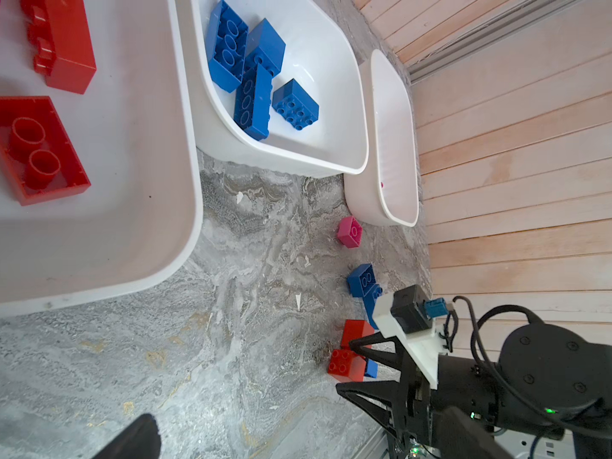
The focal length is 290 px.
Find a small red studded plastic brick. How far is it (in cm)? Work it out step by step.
Location: (347, 364)
Endpoints: (329, 362), (365, 371)
Span in the image = √((365 - 329)² + (371 - 362)²) = 37 px
Actual span ≈ 5.0 cm
Distance from the camera = focal length × actual span / span in the image = 290 × 5.0 / 37 = 39.2 cm
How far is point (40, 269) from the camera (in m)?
0.167
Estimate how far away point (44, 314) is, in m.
0.170
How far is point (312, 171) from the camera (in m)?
0.320
